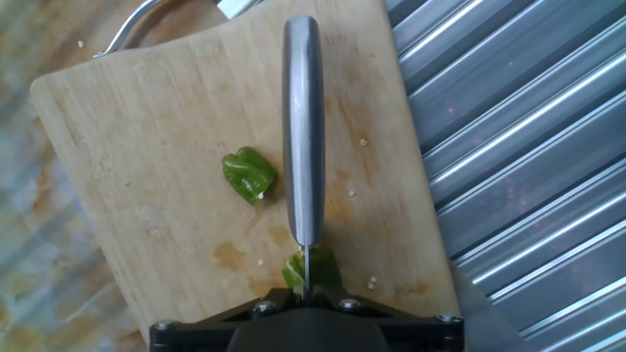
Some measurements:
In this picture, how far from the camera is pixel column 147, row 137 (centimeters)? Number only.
24.7

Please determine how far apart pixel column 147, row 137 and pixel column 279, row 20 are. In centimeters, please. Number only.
9.8

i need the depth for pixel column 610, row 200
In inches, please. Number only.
9.6

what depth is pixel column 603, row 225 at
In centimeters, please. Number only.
24.7

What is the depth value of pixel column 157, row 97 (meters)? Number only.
0.240

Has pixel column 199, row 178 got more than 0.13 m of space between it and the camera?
Yes.

